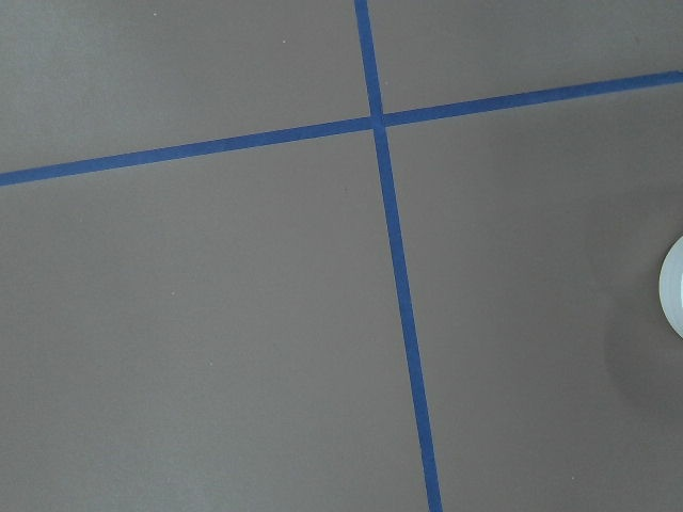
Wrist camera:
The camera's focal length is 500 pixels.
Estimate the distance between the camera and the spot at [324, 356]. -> 378 mm, roughly.
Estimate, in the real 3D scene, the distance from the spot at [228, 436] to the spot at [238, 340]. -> 74 mm
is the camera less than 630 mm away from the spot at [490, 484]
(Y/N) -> Y.
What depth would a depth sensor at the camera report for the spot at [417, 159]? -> 379 mm, roughly.
